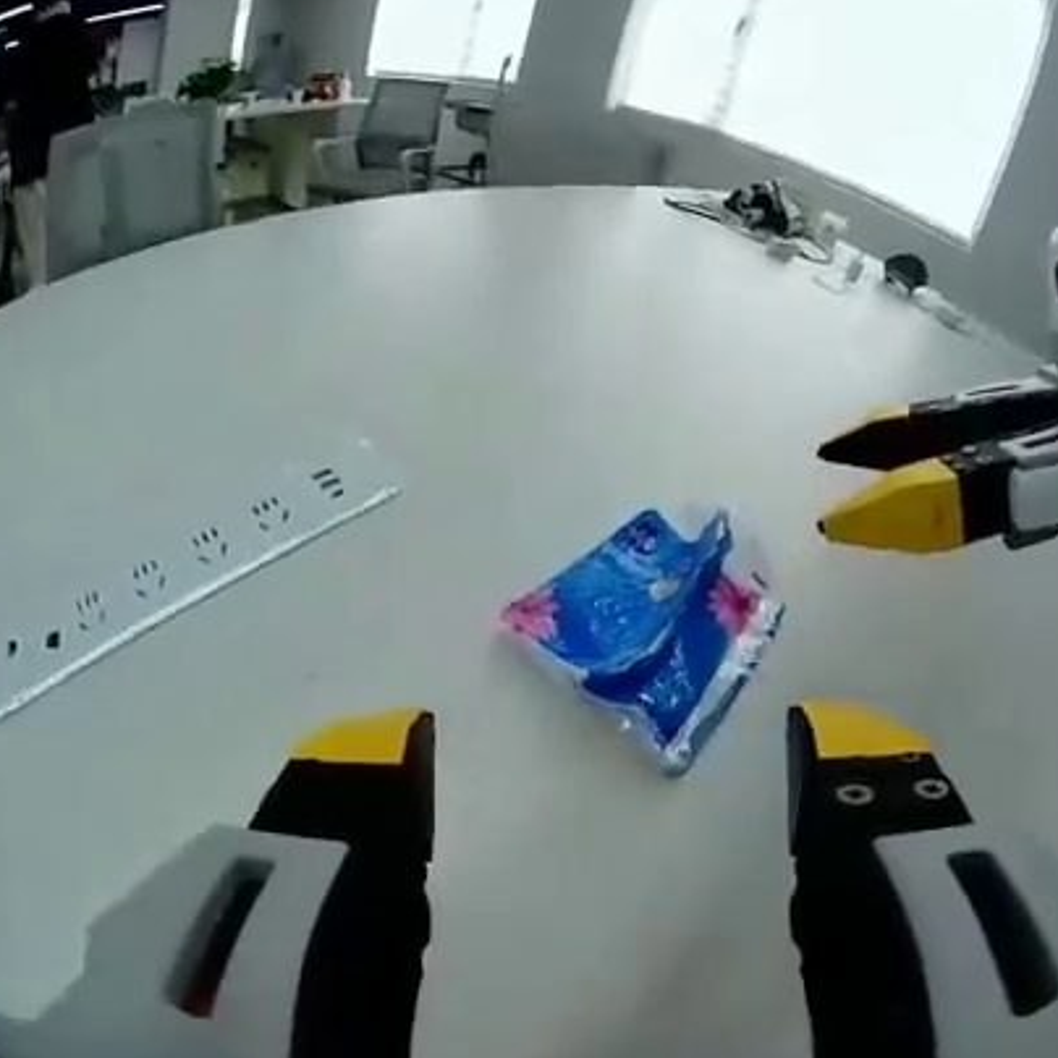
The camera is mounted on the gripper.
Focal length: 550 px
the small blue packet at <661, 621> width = 0.109 meters
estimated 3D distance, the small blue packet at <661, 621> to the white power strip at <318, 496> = 0.206 meters
